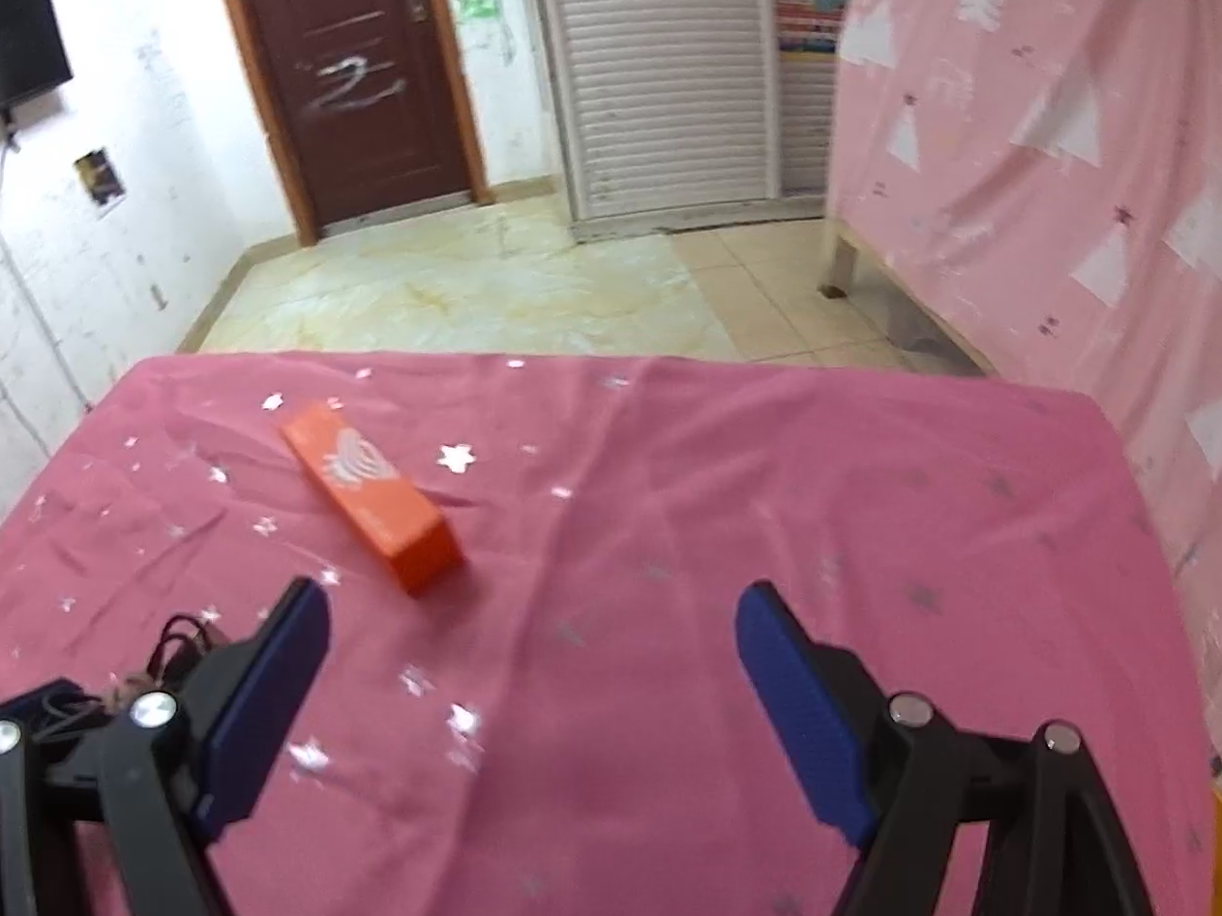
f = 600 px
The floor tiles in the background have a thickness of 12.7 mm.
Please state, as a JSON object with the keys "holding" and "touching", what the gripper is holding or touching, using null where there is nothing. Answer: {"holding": null, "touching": null}
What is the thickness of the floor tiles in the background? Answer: The floor tiles in the background are 12.7 mm thick.
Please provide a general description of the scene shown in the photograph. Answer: The photograph shows an indoor room with a surface in the foreground covered by a pink cloth with a star pattern, on which an orange box lies. The open jaws of a gripper extend into view from the bottom edge. In the background are a brown door, a white louvred panel, a tiled floor and a pale pink patterned fabric hanging on the right.
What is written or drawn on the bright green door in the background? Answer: The door is brown, with pale markings.
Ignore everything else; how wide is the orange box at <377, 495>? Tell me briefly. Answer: 2.5 centimetres
